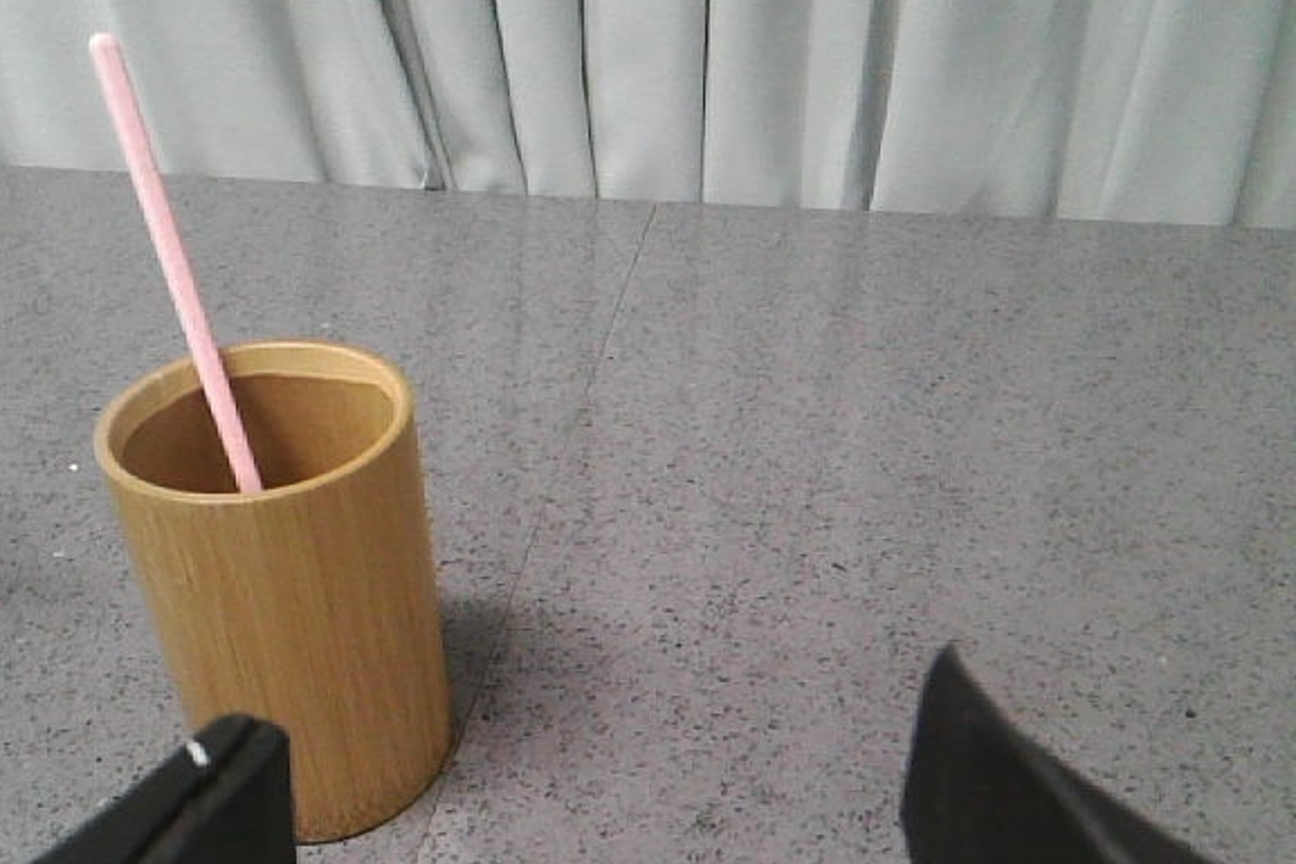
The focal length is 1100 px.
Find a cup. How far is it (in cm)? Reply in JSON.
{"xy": [290, 593], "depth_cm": 28.3}
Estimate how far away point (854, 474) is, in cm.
48.6
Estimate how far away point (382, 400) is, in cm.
31.5
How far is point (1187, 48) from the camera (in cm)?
62.4
